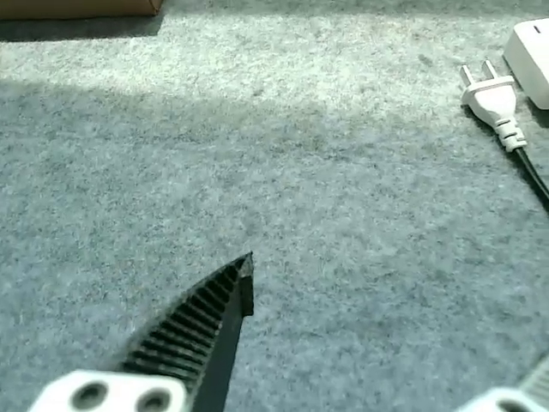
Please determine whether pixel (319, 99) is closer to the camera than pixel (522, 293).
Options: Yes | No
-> No
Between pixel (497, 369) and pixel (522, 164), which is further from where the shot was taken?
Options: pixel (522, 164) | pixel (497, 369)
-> pixel (522, 164)
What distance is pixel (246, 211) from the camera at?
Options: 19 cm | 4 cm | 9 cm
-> 19 cm
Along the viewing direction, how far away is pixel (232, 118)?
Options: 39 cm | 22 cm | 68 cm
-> 22 cm
